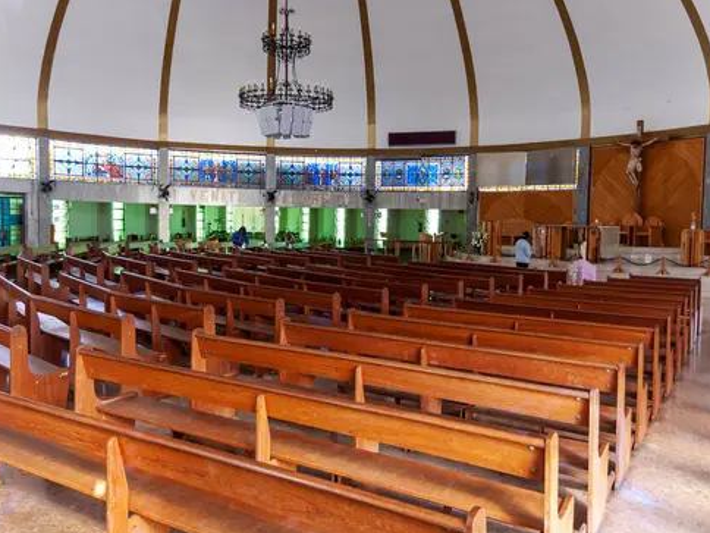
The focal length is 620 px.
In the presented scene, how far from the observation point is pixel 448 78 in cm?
1938

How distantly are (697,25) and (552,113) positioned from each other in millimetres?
4640

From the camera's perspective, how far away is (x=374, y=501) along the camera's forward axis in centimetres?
155

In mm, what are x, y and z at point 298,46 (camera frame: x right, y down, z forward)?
(-1092, -4256, 11904)

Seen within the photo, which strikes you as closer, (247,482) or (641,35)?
(247,482)

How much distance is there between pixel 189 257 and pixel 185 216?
43.6ft

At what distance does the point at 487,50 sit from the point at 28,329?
16.4 meters

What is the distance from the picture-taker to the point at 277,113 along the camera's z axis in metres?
11.5

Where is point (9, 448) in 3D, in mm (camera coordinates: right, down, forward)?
(-1411, 742, 2539)

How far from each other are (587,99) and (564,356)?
15778mm

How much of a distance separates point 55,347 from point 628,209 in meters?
16.0

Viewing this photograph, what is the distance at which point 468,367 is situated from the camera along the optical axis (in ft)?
11.5

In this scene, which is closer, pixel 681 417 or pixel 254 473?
pixel 254 473

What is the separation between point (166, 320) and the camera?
248 inches

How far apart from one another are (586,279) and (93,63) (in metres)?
15.5

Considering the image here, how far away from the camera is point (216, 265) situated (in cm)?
1095

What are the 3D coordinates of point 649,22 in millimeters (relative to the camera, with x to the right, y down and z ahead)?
(7357, -6094, 15391)

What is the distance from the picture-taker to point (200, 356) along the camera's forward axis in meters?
3.49

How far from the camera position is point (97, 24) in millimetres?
17115

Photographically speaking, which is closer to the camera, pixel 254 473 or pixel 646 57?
pixel 254 473

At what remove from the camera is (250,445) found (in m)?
2.63

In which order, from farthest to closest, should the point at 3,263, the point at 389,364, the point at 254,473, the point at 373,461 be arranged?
the point at 3,263, the point at 389,364, the point at 373,461, the point at 254,473

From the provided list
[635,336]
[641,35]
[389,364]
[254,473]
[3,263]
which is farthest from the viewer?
[641,35]
